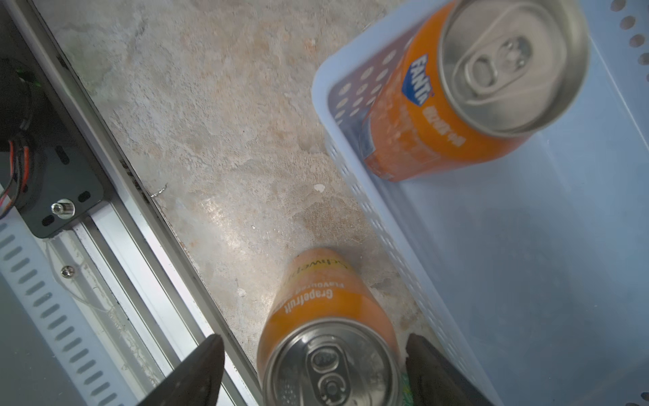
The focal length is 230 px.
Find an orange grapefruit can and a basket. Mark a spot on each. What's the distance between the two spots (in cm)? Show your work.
Orange grapefruit can: pixel (328, 351), depth ≈ 8.8 cm
Basket: pixel (514, 240), depth ≈ 19.9 cm
Difference across the image ≈ 17.3 cm
Depth difference = 19.9 - 8.8 = 11.1 cm
Straight-line distance = √(difference across the image² + depth difference²) = √(17.3² + 11.1²) = 20.6 cm
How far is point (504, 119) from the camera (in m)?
0.085
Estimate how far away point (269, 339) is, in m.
0.098
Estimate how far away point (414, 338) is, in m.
0.090
